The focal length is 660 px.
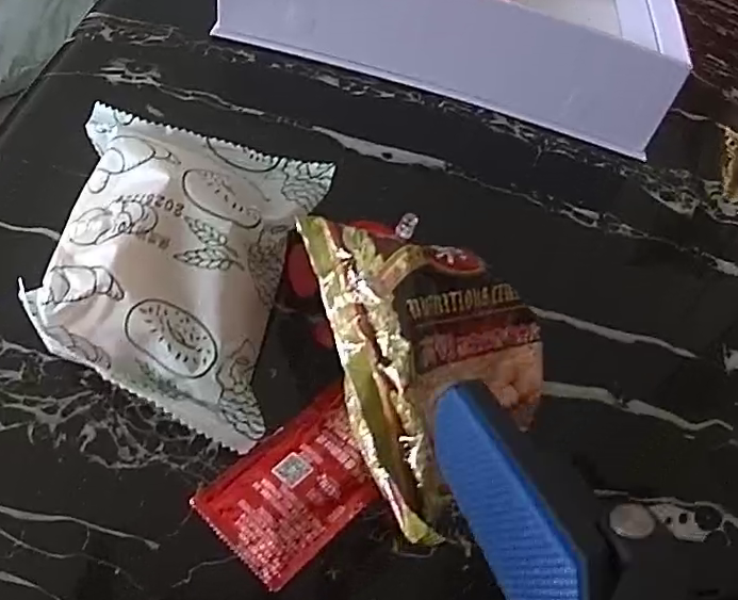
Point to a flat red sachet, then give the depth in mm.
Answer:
(289, 504), 189 mm

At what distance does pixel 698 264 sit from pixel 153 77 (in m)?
0.268

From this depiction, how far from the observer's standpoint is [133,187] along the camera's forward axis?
193 millimetres

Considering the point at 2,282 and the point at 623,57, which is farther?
the point at 623,57

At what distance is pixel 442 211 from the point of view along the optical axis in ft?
0.868

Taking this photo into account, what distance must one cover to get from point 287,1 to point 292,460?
19.7cm

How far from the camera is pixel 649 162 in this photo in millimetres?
304

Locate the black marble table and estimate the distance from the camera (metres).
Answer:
(693, 259), 0.279 metres

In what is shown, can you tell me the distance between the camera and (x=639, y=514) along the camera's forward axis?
0.084 m

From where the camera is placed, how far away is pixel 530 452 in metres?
0.099

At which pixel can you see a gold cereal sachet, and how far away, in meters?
(416, 355), 0.178 meters

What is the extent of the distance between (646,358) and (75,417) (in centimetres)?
21.3

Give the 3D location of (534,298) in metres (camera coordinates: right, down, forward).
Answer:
(0.065, 0.001, 0.252)

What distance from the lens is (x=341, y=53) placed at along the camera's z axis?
0.290 metres

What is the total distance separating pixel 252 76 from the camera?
0.934ft

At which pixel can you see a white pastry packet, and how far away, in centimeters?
[171,280], 18.6 centimeters

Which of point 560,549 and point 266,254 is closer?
point 560,549

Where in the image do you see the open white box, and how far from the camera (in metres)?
(448, 46), 0.274 metres

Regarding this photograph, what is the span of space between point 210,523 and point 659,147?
0.274m

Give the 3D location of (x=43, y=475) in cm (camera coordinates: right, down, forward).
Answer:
(-9.9, 5.9, 18.4)

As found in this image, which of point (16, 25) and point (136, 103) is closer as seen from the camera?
point (136, 103)

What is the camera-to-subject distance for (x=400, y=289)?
0.182m
